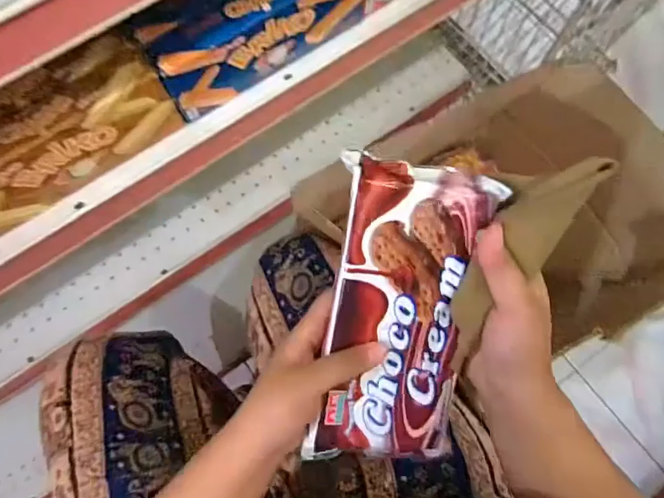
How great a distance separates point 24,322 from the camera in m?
0.640

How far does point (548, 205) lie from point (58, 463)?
495 millimetres

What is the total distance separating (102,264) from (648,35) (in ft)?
5.016

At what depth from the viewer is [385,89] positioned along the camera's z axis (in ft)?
2.425

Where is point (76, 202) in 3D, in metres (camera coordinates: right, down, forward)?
(-0.242, -0.044, 0.442)

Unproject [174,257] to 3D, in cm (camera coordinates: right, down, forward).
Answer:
(-23.1, 1.3, 68.6)

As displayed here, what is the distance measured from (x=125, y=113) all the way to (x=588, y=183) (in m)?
0.359

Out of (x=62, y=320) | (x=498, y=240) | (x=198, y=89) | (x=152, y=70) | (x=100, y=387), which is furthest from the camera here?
(x=62, y=320)

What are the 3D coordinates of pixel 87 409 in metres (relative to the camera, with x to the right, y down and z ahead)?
(-0.245, 0.161, 0.468)

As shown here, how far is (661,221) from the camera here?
677mm

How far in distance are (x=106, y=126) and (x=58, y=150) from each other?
0.043 m

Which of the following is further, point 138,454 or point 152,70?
point 138,454

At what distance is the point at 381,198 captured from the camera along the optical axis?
301mm

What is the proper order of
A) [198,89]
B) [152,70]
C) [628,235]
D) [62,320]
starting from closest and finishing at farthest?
[152,70] < [198,89] < [62,320] < [628,235]

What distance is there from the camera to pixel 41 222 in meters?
0.433

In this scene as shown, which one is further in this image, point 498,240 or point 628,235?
point 628,235

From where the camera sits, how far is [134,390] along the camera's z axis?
19.26 inches

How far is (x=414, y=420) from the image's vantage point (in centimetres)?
34.2

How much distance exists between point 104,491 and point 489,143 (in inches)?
29.33

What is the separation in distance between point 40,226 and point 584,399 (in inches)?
42.43

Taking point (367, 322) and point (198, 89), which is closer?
point (367, 322)

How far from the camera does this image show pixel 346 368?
311 millimetres

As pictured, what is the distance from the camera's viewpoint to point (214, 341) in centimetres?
90.9
